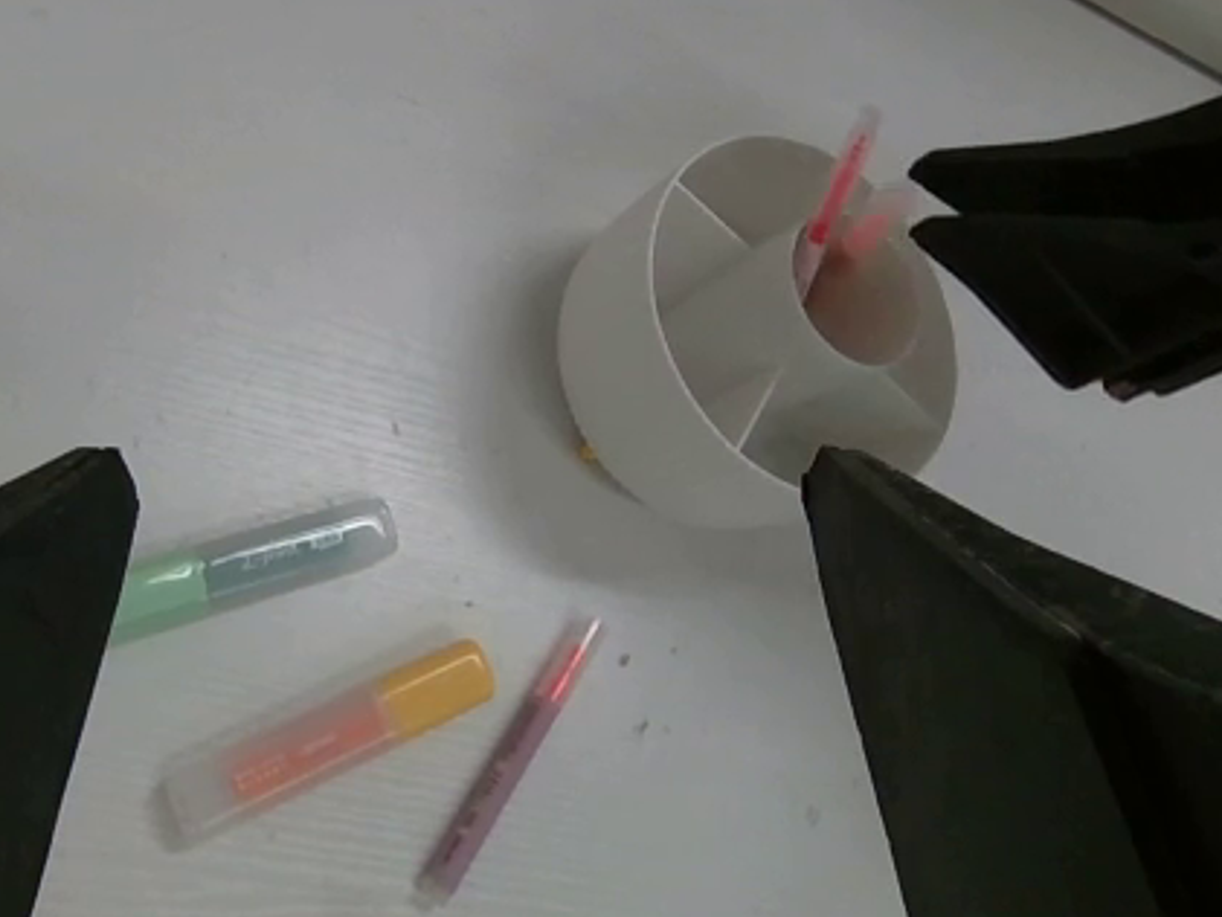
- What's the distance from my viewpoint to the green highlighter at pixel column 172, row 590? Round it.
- Maybe 15in.
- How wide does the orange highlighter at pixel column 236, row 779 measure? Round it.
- 1in or so.
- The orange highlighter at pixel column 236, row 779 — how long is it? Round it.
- It comes to about 5in.
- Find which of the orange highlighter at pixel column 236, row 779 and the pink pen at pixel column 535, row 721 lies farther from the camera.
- That would be the pink pen.
